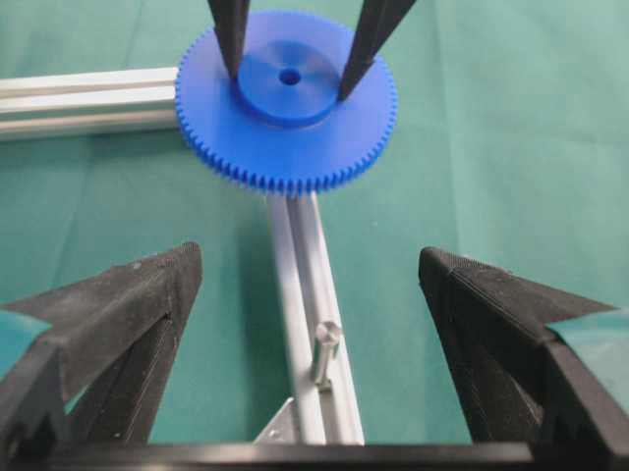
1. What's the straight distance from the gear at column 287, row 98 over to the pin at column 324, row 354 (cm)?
10.6 cm
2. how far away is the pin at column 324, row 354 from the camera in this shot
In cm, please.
23.7 cm
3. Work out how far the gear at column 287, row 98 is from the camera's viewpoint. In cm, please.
26.1 cm
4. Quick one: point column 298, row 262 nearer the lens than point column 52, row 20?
yep
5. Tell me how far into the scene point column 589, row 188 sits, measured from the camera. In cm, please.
36.7 cm
